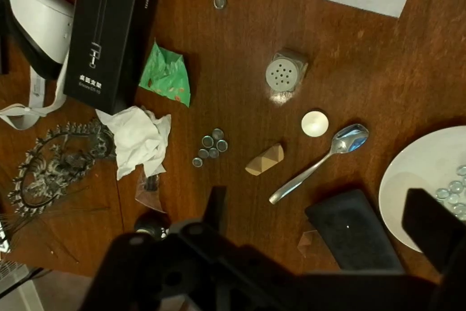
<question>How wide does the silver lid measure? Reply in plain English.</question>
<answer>The silver lid measures 4.2 centimetres across.</answer>
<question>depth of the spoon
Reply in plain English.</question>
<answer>Relative to the camera, the spoon sits at a depth of 50.3 centimetres.</answer>
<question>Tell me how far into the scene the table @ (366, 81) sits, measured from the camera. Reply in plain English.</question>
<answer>Along the camera's viewing axis, the table is 48.2 centimetres out.</answer>
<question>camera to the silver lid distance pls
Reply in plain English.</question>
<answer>The camera sees the silver lid at a depth of 51.1 centimetres.</answer>
